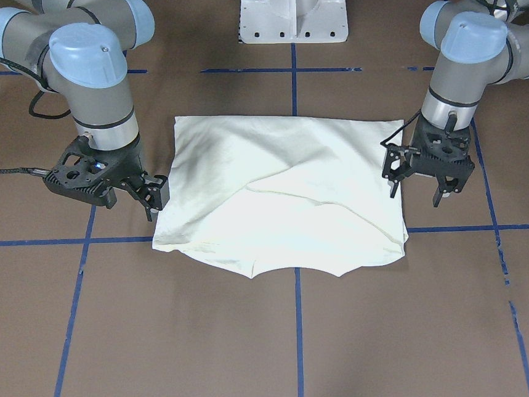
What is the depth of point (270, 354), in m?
0.74
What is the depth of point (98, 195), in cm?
55.3
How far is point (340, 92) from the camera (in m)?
0.97
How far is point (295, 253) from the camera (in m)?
0.81
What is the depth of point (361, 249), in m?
0.81
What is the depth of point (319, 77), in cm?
99.2
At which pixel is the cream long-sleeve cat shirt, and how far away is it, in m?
(252, 196), 0.831 m
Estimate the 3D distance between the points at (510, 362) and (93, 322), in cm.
74.0
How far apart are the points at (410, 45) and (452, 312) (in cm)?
63.3
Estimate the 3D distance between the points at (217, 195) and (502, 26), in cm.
58.2
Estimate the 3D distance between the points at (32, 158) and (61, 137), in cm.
6.8
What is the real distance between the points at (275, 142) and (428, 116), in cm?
37.5
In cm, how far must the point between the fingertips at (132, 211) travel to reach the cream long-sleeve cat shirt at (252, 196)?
21.6
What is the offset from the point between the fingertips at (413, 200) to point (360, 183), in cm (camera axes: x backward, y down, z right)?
-9.6, -2.9, -8.7
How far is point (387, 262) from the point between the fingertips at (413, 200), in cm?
13.6
